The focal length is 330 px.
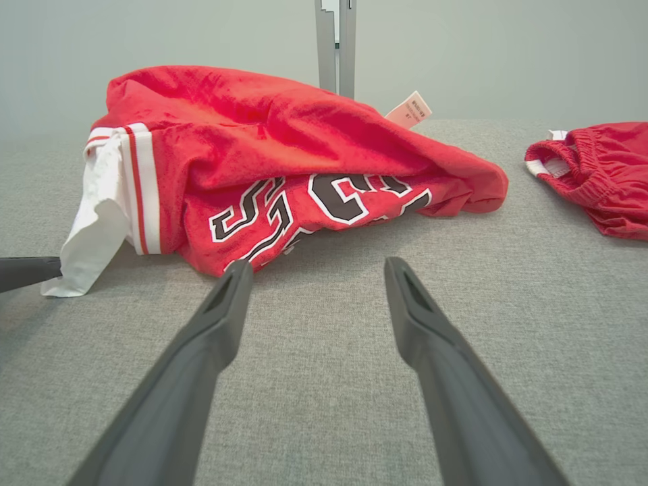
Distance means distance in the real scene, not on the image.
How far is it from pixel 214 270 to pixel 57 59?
86.5cm

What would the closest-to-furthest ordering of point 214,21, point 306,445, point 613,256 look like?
point 306,445, point 613,256, point 214,21

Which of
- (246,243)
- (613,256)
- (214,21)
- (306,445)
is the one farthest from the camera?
(214,21)

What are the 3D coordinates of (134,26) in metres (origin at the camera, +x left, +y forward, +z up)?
(0.404, 0.674, 0.464)

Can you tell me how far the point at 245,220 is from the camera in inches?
8.93

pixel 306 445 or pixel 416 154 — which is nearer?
pixel 306 445

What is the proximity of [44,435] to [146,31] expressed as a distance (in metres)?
0.79

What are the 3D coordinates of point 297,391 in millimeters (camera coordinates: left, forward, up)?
(15, 183, -82)

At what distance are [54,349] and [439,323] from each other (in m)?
0.24

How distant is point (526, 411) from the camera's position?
17.3 cm

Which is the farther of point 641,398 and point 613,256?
point 613,256

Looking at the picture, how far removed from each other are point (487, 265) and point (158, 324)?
0.23 meters

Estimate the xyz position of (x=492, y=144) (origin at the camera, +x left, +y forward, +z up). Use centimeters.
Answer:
(-18.9, 38.3, 11.1)

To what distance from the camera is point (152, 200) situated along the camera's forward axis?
21.6 centimetres

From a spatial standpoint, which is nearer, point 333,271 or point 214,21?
point 333,271

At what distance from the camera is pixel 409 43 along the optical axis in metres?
0.68

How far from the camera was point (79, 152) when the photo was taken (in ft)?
1.36

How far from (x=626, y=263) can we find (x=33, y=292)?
433mm

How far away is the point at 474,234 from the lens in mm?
261

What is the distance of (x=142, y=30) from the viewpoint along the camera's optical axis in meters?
0.68

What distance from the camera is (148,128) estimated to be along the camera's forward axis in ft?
0.68

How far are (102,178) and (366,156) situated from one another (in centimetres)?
17.2

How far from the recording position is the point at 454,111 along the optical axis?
2.486 ft
